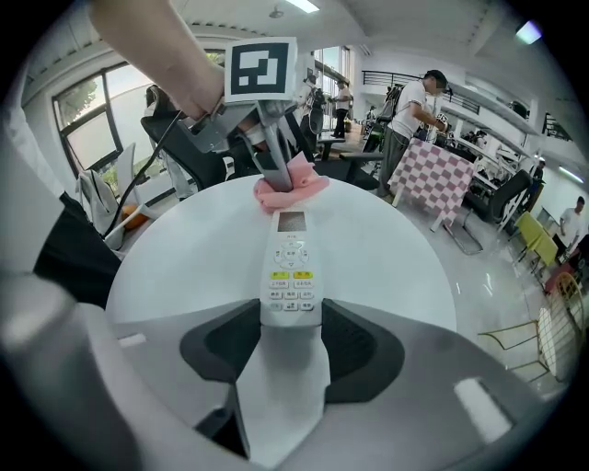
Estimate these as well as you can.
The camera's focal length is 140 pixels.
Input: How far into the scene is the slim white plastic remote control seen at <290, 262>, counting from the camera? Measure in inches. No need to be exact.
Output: The slim white plastic remote control seen at <290, 262> sits about 5 in away.
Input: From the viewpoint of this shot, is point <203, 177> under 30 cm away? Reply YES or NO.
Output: NO
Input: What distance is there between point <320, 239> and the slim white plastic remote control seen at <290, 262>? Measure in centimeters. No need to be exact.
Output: Approximately 8 cm.
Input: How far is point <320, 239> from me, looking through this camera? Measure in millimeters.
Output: Its depth is about 186 mm.
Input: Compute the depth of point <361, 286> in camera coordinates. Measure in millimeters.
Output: 137 mm from the camera.
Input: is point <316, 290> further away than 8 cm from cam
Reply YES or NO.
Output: YES
